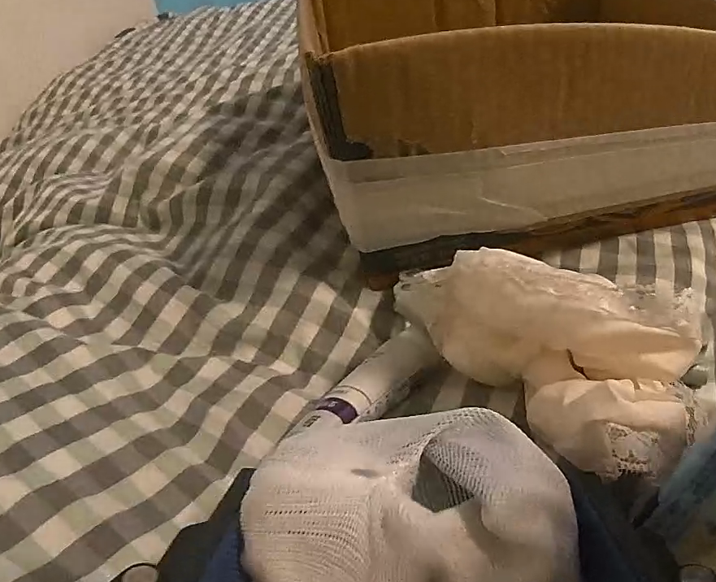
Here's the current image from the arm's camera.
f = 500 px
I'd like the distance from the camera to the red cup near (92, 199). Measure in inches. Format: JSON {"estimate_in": null}
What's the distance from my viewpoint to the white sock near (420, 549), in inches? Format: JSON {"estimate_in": 3.3}
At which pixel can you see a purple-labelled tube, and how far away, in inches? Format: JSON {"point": [355, 395], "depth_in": 6.2}
